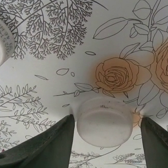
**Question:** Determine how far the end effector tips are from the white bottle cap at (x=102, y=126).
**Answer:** approx. 1.1 cm

